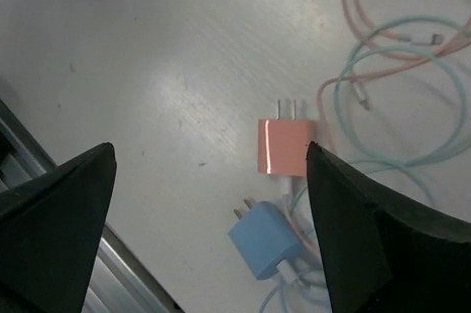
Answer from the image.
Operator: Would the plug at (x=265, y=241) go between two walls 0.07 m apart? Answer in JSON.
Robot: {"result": true}
